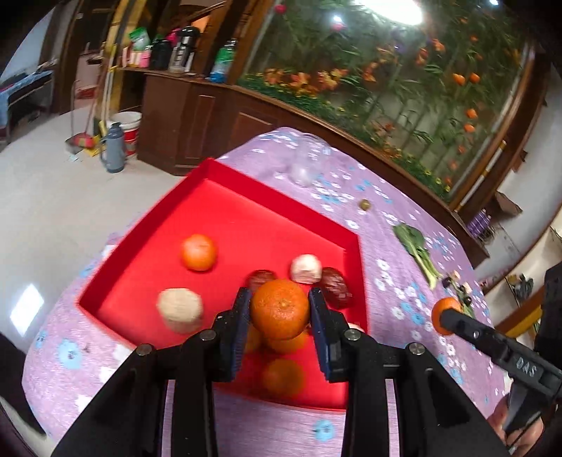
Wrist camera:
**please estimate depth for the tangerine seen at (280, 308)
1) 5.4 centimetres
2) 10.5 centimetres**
2

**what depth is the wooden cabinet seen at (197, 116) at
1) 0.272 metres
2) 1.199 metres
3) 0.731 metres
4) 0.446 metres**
2

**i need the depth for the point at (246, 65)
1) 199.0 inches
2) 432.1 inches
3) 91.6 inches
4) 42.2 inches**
4

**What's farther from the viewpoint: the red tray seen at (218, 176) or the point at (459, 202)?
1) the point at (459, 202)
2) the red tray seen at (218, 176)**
1

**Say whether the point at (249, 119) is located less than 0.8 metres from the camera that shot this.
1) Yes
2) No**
2

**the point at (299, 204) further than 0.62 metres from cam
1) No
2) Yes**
1

